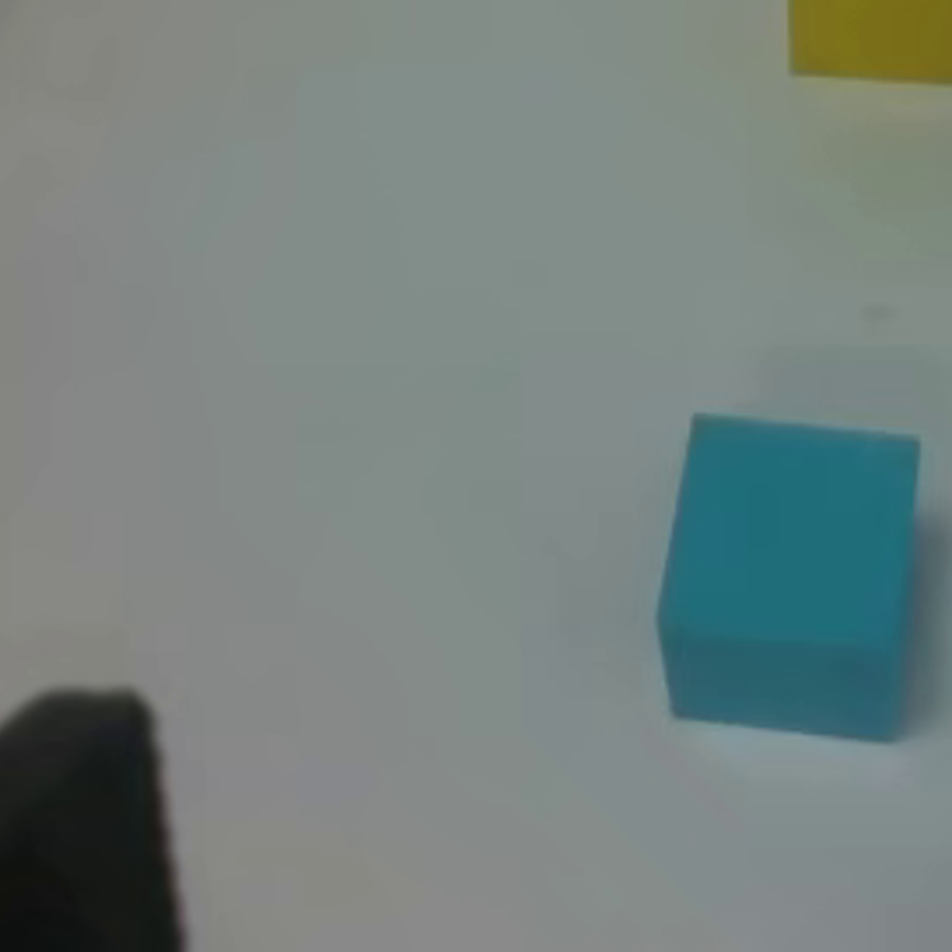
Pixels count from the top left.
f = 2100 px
how wide the blue cube near (789,572) is, in m? Just the number.
Answer: 0.040
What's the camera's distance to the blue cube near (789,572), in m? Just the number.
Answer: 0.341
